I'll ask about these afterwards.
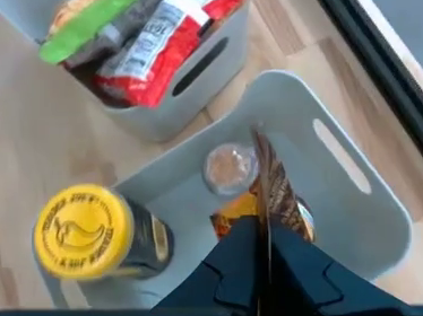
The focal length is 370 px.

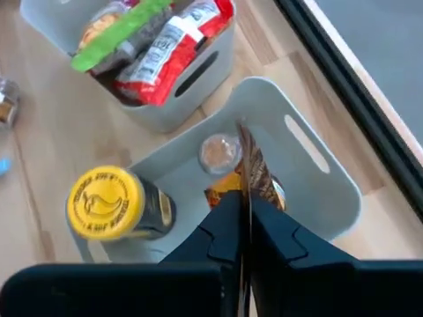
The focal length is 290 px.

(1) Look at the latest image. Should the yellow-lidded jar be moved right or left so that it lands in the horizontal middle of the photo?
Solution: Right
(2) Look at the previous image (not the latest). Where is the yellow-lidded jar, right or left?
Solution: Left
